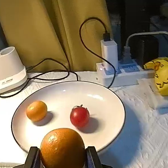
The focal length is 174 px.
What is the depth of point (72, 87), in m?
0.330
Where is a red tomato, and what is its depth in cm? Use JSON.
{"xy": [80, 116], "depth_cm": 25.8}
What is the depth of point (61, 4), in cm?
31.8
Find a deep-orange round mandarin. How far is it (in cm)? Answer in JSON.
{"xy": [63, 151], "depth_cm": 11.0}
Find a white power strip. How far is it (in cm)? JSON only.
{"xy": [121, 72], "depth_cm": 34.2}
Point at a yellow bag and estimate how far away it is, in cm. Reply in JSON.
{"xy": [167, 81], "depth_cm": 25.8}
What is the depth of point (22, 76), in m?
0.401
